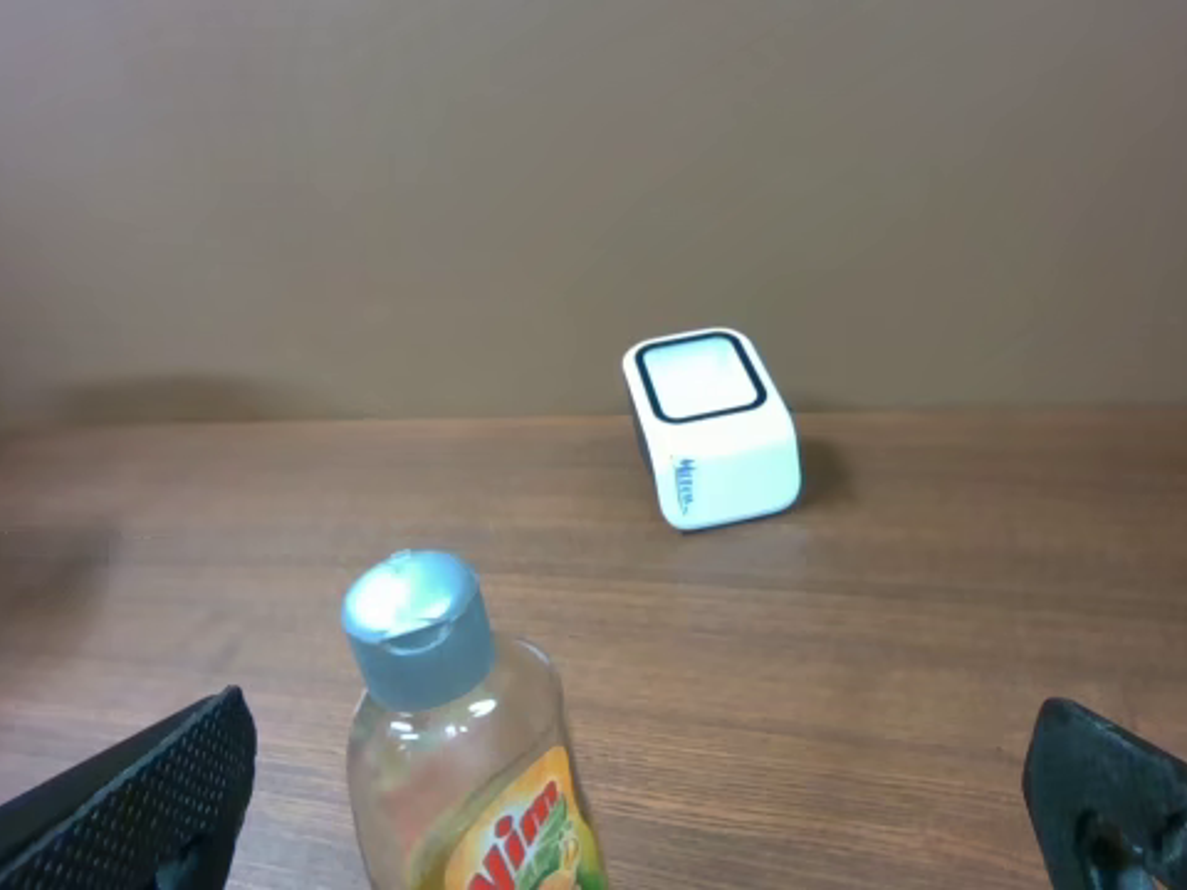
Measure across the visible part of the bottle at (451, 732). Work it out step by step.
Actual size ~ 5.4 cm
Opposite edges: (346, 757), (563, 706)
Size in the image = sqrt((563 - 346)**2 + (757 - 706)**2) = 223 px
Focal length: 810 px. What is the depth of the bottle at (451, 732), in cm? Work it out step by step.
Depth = focal length * actual size / size in the image = 810 * 5.4 / 223 = 19.6 cm
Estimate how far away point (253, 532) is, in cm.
57.9
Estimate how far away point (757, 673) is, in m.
0.377
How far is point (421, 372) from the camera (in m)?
0.718
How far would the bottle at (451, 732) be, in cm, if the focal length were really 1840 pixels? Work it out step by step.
Depth = focal length * actual size / size in the image = 1840 * 5.4 / 223 = 44.6 cm
